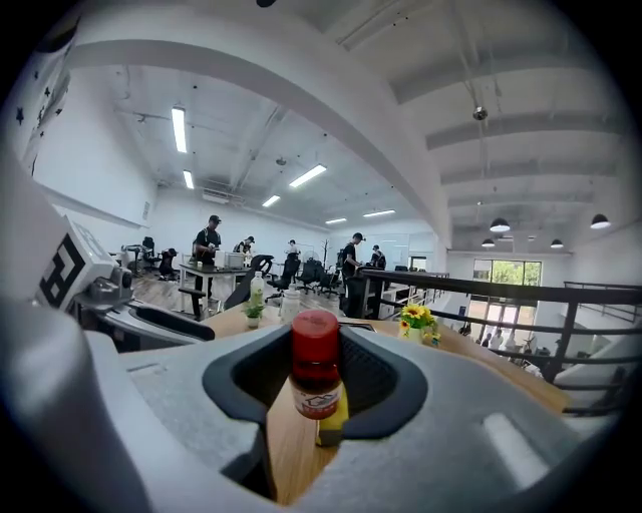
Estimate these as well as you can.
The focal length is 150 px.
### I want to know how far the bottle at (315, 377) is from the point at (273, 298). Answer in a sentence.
Going straight from the bottle at (315, 377) to the point at (273, 298) covers 3.64 m.

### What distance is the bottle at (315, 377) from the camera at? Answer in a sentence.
The photo places the bottle at (315, 377) at a depth of 0.08 m.

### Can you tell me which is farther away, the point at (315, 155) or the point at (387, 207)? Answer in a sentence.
Checking the point at (315, 155) against the point at (387, 207), the farther from the camera turns out to be the point at (387, 207).

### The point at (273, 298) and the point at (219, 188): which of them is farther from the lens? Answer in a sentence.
Depth comparison of the point at (273, 298) and the point at (219, 188): the farther is the point at (219, 188).

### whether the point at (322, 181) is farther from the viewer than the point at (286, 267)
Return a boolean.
true

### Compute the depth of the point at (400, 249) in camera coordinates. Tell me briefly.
The point at (400, 249) sits 5.09 m from the camera.

